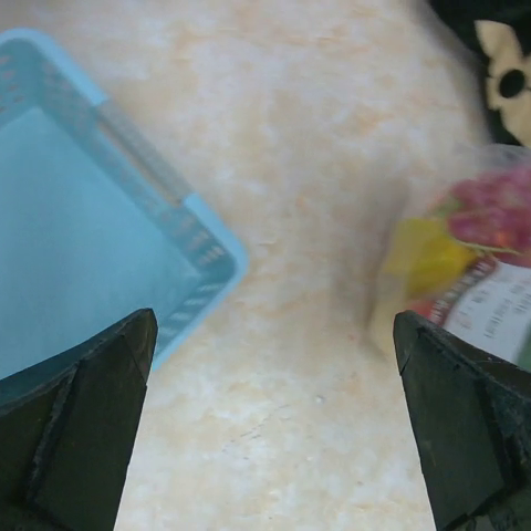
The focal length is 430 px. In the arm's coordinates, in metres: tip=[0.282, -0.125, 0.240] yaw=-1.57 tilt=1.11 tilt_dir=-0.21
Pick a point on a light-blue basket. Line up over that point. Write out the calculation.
Light-blue basket: pixel (58, 227)
Spot straight below the gripper: (195, 335)
Offset right in the image: about -0.094 m
Offset up in the image: about 0.082 m
Image right, in the arm's axes = (cos(yaw), sin(yaw)) = (cos(-1.57), sin(-1.57)) = (0.001, -1.000)
Image up, in the arm's axes = (-sin(yaw), cos(yaw)) = (1.000, 0.001)
Move = offset right * image right + offset up * image up = -0.094 * (0.001, -1.000) + 0.082 * (1.000, 0.001) = (0.082, 0.094) m
Target = tip + move = (0.282, -0.125) + (0.082, 0.094) = (0.364, -0.031) m
Length of the move = sqrt(0.082^2 + 0.094^2) = 0.125 m
Already lined up (within 0.02 m)? 0.125 >= 0.02, so no
